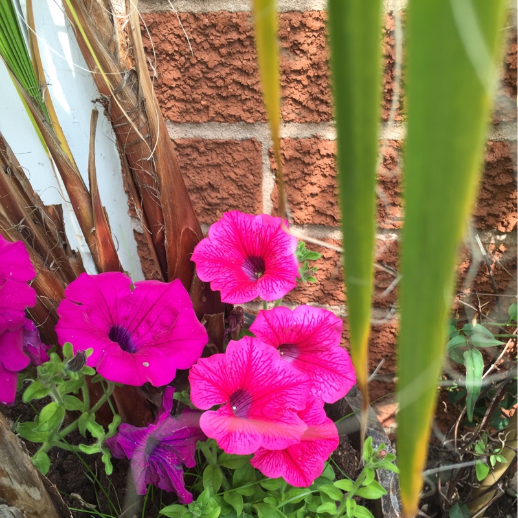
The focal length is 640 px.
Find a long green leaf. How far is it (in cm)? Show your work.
Pixel: (472, 379)
Edges: (470, 422), (474, 349)
Size in the image = sqrt((474 - 470)^2 + (422 - 349)^2) = 73 px
Physical size ≈ 5.6 cm
Distance = focal length * physical size / size in the image = 640 * 5.6 / 73 = 49.1 cm
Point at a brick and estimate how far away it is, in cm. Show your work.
Pixel: (237, 71)
Edges: (152, 61), (393, 73)
Size in the image = sqrt((393 - 152)^2 + (73 - 61)^2) = 241 px
Physical size ≈ 18.9 cm
Distance = focal length * physical size / size in the image = 640 * 18.9 / 241 = 50.2 cm
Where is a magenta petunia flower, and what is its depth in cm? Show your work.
Pixel: (131, 327)
Edges: (59, 305), (202, 348)
Size in the image = sqrt((202 - 59)^2 + (348 - 305)^2) = 149 px
Physical size ≈ 9.2 cm
Distance = focal length * physical size / size in the image = 640 * 9.2 / 149 = 39.5 cm
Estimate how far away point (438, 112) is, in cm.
19.7
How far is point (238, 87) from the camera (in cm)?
51.3
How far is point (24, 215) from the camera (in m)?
0.406
